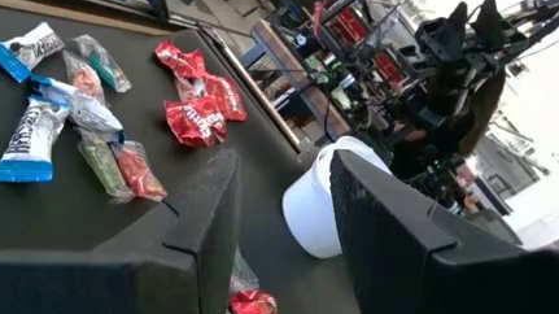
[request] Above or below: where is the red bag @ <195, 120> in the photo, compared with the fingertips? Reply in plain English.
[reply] The red bag @ <195, 120> appears above the fingertips in the photo.
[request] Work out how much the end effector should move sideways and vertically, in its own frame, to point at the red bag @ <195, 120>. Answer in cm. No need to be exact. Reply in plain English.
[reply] In the tool frame, pointing the fingers straight at the red bag @ <195, 120> calls for a shift of 8 centimetres to the left and 14 centimetres down.
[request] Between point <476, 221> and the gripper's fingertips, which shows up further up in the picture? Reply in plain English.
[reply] In the picture, the gripper's fingertips appear further up.
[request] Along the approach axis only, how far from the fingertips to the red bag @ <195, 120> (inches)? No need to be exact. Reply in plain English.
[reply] The fingertips would draw even with the red bag @ <195, 120> after a forward move of 15 inches.
